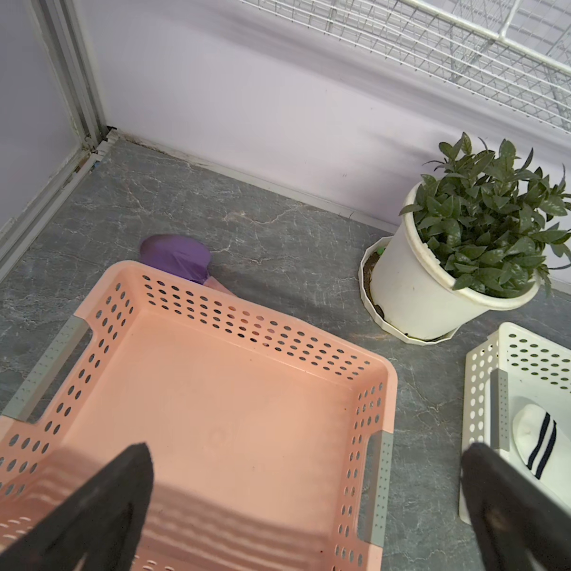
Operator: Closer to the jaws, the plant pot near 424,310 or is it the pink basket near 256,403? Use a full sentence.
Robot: For the plant pot near 424,310 versus the pink basket, the item nearer the tool tip is the pink basket.
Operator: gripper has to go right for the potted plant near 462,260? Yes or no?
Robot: Yes
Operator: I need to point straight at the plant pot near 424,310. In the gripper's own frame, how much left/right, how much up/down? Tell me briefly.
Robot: Go 5.8 in to the right and 4.4 in down.
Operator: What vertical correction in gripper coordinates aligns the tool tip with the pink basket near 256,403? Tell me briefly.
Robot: Move 7.2 in down.
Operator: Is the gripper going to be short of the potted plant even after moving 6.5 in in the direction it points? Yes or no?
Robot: Yes
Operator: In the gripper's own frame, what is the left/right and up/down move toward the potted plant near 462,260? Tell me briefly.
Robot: It's 6.4 in to the right and 1.6 in down.
